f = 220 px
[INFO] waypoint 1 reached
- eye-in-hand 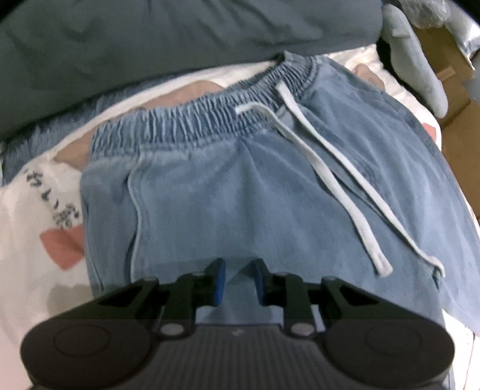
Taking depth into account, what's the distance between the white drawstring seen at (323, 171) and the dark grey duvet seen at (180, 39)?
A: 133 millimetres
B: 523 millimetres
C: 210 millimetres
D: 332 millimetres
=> C
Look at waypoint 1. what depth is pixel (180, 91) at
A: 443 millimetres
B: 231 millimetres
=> B
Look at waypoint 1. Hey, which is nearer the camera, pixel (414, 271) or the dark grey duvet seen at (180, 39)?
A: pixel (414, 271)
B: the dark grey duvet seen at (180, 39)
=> A
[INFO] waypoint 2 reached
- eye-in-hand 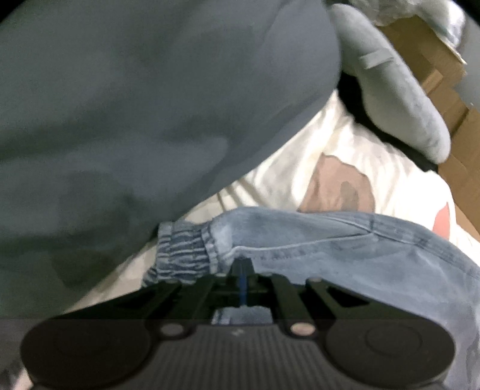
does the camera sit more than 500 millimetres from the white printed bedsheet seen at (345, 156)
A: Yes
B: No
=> B
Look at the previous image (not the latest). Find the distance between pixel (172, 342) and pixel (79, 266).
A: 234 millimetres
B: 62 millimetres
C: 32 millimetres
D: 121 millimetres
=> D
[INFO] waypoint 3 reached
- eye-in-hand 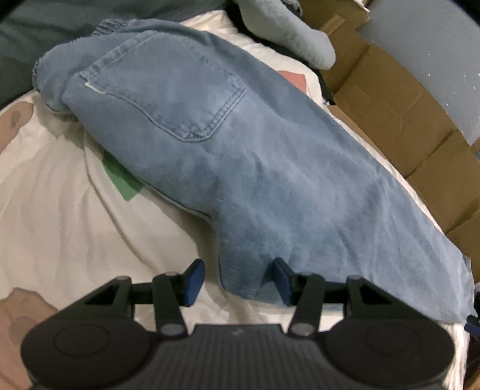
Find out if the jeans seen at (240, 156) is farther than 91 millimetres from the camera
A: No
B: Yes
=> B
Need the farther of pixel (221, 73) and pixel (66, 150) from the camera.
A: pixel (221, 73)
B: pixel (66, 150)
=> A
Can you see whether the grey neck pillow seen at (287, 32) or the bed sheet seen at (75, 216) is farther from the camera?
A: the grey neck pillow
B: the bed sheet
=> A
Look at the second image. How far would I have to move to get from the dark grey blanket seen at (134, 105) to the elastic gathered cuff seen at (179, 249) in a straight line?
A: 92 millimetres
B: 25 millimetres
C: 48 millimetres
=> A
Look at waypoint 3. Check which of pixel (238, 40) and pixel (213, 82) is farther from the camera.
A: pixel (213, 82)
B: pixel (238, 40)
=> B
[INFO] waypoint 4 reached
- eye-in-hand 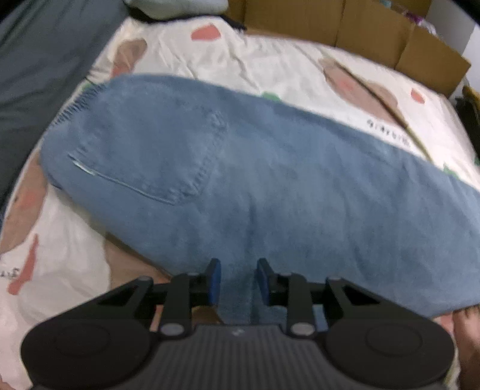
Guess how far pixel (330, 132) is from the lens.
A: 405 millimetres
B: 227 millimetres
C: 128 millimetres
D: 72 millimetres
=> B
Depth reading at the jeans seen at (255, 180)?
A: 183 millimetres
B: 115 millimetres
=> A
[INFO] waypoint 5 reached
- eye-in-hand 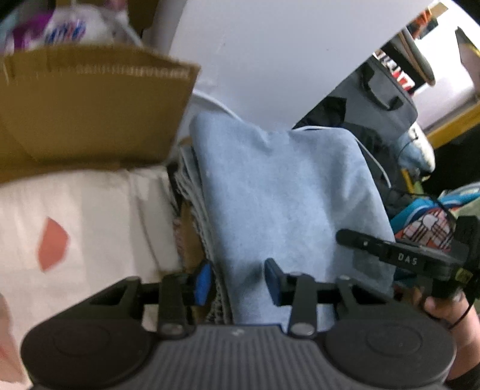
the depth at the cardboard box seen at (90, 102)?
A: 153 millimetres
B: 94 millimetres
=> A
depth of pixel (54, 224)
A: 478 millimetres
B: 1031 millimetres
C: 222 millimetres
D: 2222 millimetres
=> C
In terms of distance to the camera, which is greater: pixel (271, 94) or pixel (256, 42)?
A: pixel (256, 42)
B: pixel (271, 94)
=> B
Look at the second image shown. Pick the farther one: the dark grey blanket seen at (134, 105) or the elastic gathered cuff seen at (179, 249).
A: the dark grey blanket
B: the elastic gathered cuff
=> B
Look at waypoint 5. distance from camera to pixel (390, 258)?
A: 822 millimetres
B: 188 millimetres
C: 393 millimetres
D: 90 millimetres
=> B
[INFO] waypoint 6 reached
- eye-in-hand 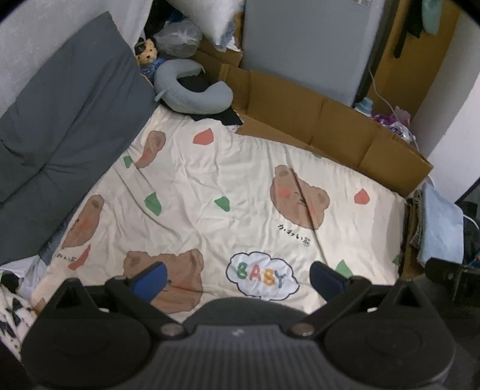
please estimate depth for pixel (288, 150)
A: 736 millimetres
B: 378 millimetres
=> A
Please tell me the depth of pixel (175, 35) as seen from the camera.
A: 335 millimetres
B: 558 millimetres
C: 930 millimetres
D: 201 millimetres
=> B
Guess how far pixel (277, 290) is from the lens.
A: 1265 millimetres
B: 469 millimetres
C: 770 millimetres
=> B
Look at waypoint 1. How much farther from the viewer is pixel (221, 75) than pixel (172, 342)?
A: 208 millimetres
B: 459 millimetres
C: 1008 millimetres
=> A
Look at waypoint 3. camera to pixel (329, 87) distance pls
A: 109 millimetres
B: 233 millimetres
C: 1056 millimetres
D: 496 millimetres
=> D
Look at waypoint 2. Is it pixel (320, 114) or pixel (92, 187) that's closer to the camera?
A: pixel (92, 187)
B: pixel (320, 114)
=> A
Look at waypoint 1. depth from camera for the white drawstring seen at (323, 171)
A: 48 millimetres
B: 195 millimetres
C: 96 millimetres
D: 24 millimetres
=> B
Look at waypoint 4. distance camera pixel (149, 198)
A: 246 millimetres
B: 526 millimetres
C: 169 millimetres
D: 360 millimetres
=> C
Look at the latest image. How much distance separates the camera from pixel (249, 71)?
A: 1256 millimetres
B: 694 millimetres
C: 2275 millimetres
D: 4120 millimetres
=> B
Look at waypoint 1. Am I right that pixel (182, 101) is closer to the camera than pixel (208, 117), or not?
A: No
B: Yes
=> A
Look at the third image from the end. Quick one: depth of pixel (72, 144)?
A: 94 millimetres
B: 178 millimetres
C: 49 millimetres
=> B
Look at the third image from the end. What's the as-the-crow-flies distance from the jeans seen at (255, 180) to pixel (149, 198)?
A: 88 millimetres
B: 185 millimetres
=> A
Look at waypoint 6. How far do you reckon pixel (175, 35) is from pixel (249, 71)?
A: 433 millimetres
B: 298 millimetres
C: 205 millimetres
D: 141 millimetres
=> B
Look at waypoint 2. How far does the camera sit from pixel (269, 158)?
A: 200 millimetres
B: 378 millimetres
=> A
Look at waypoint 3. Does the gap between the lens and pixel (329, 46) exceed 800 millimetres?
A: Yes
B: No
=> B
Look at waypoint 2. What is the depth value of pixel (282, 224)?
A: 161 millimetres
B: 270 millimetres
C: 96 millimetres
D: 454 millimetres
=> A
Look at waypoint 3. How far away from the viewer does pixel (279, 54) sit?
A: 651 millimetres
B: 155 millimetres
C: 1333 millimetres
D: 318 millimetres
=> D
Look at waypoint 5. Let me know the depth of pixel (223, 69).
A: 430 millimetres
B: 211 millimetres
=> B
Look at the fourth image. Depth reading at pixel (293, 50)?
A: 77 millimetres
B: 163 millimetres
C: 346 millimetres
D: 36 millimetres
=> C
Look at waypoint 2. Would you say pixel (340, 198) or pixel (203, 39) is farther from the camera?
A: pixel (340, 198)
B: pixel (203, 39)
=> A
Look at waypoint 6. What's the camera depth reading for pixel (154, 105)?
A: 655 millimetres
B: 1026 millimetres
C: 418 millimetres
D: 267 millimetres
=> A
